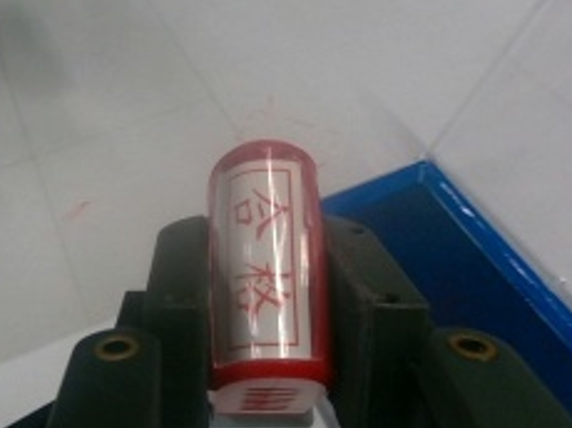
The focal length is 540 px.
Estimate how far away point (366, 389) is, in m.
0.08
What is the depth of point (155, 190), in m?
0.24
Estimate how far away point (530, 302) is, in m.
0.18
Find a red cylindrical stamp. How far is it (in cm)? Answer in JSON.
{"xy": [269, 359], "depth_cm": 8.1}
